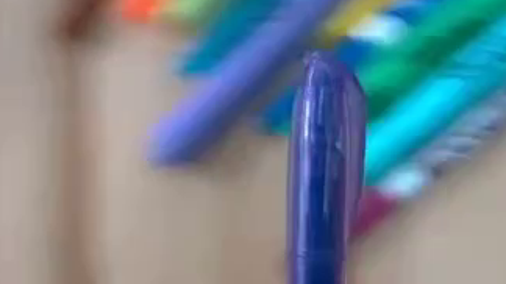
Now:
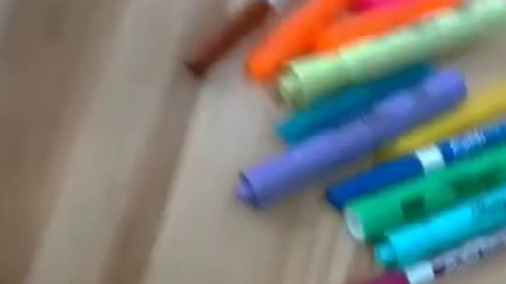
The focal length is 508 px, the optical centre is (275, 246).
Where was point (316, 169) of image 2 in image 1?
[234, 99]
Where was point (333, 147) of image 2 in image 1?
[245, 65]
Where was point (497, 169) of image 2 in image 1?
[477, 12]
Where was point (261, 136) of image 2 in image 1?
[172, 82]
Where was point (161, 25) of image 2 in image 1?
[27, 0]
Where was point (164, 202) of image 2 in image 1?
[92, 192]
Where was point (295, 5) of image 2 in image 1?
out of view
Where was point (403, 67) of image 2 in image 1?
out of view
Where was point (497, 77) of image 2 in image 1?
out of view
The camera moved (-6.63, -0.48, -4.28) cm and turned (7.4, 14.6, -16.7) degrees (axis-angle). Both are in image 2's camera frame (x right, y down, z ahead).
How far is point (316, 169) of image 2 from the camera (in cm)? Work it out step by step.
In image 1: (234, 99)
Lens distortion: small
With the camera's turn undone = (234, 99) rotated by (-7.4, -14.6, 16.7) degrees = (139, 138)
Disparity in x = 139 - 316 = -177 px
Pixels from centre = 139 - 275 = -136 px
Depth = (focal length × move right - pixels from centre × move ahead) / disparity = (508 × (-6.63) - (-136) × (-4.28)) / (-177) = (-3368.04 - 582.08) / (-177) = -3950.12 / (-177) = 22.3 cm
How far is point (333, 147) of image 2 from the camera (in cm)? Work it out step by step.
In image 1: (245, 65)
Lens distortion: small
With the camera's turn undone = (245, 65) rotated by (-7.4, -14.6, 16.7) degrees = (161, 111)
Disparity in x = 161 - 333 = -172 px
Pixels from centre = 161 - 275 = -114 px
Depth = (focal length × move right - pixels from centre × move ahead) / disparity = (508 × (-6.63) - (-114) × (-4.28)) / (-172) = (-3368.04 - 487.92) / (-172) = -3855.96 / (-172) = 22.4 cm
